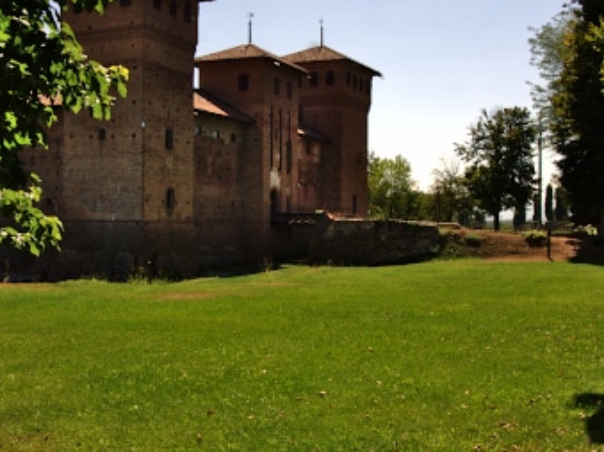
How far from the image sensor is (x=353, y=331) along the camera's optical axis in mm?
15769

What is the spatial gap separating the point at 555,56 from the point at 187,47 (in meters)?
24.9

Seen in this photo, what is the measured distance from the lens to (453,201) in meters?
72.2

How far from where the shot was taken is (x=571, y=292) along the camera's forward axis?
2310 cm

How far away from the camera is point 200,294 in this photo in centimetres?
2664

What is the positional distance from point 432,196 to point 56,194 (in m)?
44.6

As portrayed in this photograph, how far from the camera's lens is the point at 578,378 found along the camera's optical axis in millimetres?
10641

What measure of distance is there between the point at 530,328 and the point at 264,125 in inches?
1351

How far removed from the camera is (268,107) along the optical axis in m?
48.5

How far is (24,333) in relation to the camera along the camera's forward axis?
1627cm

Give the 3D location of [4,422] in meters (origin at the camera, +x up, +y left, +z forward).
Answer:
(-2.19, 3.31, 8.83)

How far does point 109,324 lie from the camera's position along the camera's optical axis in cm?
1763

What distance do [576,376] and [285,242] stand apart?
39463mm

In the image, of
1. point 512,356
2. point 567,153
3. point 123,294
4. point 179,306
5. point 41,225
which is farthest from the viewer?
point 567,153

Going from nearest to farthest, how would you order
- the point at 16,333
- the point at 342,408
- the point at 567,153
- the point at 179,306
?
the point at 342,408, the point at 16,333, the point at 179,306, the point at 567,153

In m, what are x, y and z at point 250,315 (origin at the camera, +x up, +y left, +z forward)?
(-2.14, 1.23, 19.00)

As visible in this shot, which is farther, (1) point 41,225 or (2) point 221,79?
(2) point 221,79

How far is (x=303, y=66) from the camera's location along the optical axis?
58.2 meters

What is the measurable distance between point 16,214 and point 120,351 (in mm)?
6632

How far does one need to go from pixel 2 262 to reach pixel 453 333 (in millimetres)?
30452

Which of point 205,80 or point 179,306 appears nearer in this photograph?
point 179,306

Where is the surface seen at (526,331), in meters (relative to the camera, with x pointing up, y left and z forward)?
(-1.99, -4.20, 15.12)

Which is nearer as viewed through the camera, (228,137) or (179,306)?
(179,306)
